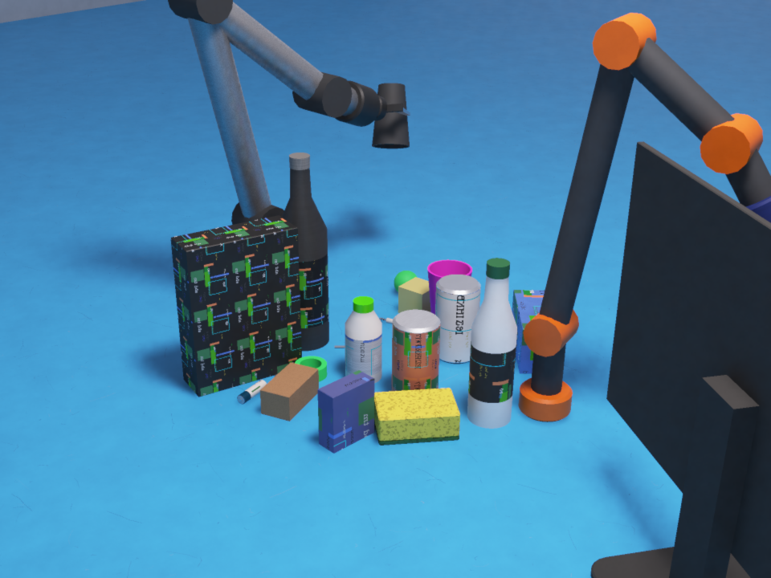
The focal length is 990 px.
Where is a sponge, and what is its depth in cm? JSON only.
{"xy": [416, 417], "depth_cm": 129.0}
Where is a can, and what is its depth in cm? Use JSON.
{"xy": [415, 351], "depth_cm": 134.6}
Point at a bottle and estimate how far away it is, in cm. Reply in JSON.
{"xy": [364, 339], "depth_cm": 140.7}
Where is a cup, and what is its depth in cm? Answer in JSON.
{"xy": [392, 122], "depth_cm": 169.0}
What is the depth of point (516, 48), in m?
3.570
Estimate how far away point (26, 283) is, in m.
1.744
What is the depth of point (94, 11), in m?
4.188
